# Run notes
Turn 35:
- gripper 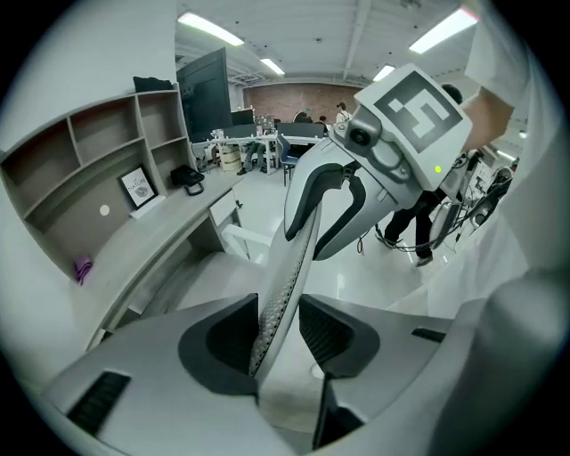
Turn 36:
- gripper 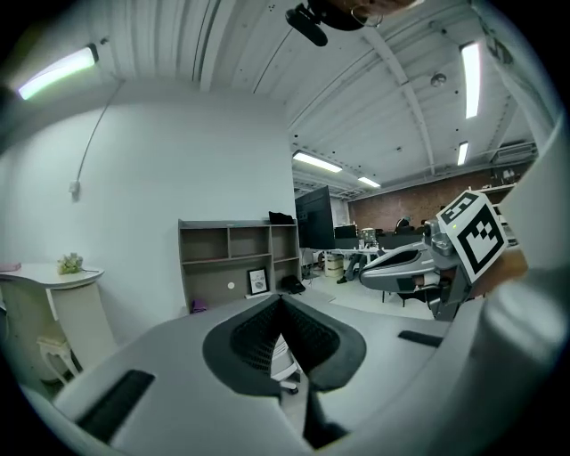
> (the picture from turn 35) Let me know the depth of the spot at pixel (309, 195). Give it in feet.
Roughly 0.4 feet from the viewpoint.
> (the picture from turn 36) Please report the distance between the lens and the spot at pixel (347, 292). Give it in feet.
Around 7.6 feet.
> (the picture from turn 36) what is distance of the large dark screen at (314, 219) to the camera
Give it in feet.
Estimated at 5.2 feet.
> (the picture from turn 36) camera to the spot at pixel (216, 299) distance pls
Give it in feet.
The camera is 2.8 feet from the spot at pixel (216, 299).
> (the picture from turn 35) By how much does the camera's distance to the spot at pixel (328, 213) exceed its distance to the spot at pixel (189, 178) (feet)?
Something like 3.5 feet.
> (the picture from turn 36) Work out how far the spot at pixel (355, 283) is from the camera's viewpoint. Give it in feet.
It's 8.8 feet away.
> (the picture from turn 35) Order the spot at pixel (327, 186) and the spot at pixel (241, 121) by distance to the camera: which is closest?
The spot at pixel (327, 186), by the look of it.
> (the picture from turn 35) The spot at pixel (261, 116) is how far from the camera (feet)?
It's roughly 7.1 feet from the lens.
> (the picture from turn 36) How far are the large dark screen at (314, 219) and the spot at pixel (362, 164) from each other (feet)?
Roughly 9.8 feet.
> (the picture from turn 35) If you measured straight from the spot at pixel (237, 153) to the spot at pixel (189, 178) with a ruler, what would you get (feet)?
I'd say 9.5 feet.
